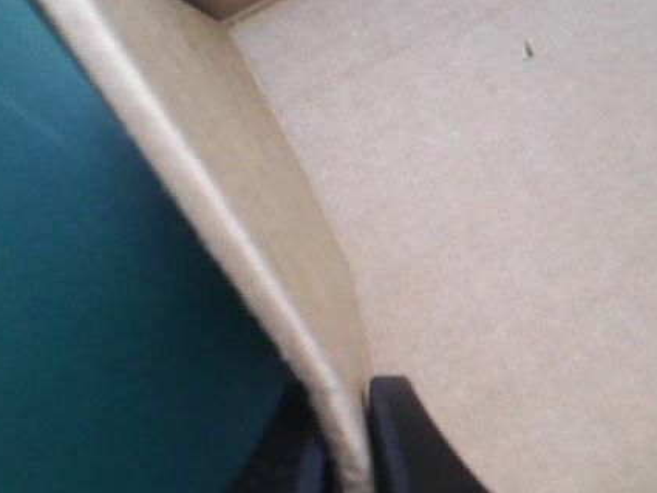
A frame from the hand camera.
The estimated depth of the spot at <53, 470> from the camera is 184 millimetres.
The estimated depth of the spot at <342, 482> from the camera is 95 millimetres.
The spot at <637, 263> appears at a camera distance of 192 millimetres.
The spot at <19, 45> sits 173 millimetres from the camera.
Judging by eye, the spot at <639, 64> is 184 millimetres from the camera.
The depth at the spot at <396, 317> is 185 millimetres.
